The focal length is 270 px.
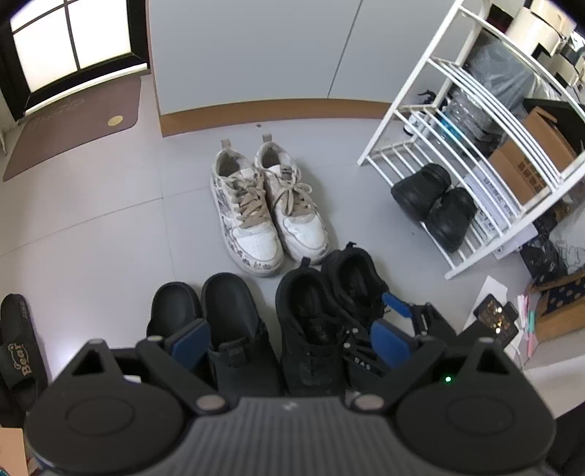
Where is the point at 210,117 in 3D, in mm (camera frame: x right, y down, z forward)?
(-225, -396, 665)

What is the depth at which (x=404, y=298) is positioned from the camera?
59.7 centimetres

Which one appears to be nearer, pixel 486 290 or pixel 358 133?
pixel 486 290

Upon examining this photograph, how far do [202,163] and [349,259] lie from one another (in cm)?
44.5

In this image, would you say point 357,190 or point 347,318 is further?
point 357,190

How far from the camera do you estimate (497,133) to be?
0.792 metres

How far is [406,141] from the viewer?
2.582ft

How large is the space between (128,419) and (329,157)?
0.778m

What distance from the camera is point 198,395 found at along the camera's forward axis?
6.2 centimetres

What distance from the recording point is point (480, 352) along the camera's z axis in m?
0.073

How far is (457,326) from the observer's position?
594 millimetres

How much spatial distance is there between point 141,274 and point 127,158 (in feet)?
1.168

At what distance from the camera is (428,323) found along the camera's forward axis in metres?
0.320

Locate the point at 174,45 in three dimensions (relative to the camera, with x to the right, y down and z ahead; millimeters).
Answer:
(-255, -466, 416)

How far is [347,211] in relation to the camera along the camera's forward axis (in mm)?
667

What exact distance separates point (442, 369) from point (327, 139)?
31.51 inches

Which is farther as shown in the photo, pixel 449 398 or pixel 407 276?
pixel 407 276
